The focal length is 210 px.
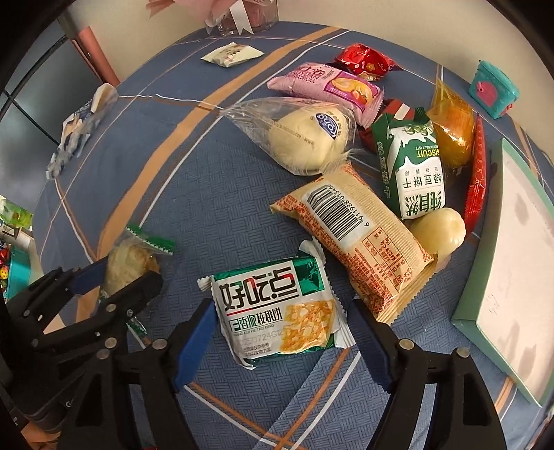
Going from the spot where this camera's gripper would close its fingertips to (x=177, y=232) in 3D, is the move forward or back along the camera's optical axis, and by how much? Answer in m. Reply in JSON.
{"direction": "forward", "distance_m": 0.022}

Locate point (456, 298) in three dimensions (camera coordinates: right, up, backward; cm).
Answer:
(13.2, -4.1, -11.6)

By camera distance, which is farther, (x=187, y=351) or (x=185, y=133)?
(x=185, y=133)

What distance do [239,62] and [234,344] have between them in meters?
0.329

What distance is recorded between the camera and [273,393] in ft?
0.375

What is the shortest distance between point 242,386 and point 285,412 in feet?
0.112

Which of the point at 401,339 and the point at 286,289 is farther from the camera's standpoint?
the point at 286,289

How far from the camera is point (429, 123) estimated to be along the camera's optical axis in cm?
9.9

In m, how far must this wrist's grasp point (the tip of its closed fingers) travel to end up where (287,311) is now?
0.025

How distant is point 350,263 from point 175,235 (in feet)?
0.420

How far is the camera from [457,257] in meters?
0.124

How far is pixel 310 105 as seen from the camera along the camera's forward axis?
11.3 cm

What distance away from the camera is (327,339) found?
0.103m

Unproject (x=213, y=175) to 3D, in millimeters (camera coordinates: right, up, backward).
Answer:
(-55, 56, -162)

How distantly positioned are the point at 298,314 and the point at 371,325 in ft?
0.121

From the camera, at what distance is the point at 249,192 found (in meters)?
0.154

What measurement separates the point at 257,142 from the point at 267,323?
0.120 m

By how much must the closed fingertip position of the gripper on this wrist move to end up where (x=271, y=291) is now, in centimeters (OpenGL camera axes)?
(-0.6, 1.2, 2.2)

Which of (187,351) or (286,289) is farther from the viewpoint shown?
(286,289)

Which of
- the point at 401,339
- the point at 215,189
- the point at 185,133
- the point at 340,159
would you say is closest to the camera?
the point at 401,339

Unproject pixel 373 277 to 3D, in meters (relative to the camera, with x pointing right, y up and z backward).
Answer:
(0.044, -0.016, -0.094)

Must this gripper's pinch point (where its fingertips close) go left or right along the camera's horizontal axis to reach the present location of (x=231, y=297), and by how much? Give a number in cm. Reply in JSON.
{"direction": "left", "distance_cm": 2.7}

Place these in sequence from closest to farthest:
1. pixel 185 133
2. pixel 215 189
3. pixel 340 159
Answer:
pixel 340 159 < pixel 215 189 < pixel 185 133

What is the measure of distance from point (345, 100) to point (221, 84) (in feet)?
0.529

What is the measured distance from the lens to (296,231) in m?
0.143

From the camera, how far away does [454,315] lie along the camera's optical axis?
11.1 cm

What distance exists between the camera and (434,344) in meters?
0.109
